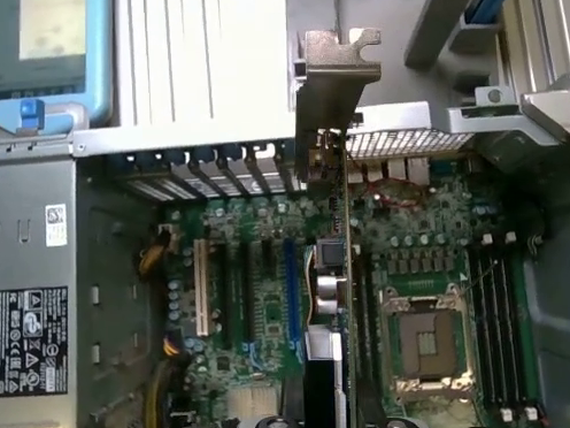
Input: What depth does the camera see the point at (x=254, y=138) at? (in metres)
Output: 0.278 m
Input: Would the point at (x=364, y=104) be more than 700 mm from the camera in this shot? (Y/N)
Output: N
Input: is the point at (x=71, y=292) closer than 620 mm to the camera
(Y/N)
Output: Y
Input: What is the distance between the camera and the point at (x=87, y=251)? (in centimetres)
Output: 29.5 cm
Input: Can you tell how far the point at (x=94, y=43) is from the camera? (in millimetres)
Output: 443 mm
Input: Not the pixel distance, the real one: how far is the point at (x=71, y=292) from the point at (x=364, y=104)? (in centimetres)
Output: 30.9 cm
